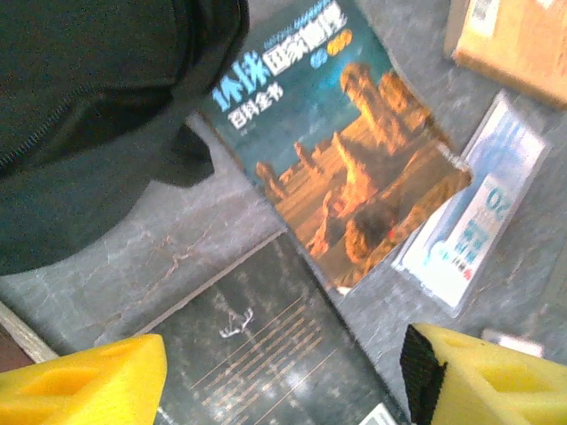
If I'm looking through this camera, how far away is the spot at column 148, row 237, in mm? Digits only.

256

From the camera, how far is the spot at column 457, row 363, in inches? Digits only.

2.7

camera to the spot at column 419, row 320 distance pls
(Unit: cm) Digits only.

32.7

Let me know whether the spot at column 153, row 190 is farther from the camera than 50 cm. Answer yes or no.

no

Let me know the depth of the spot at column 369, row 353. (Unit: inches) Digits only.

12.1

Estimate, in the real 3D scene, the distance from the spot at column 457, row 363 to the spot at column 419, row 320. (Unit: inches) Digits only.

11.2

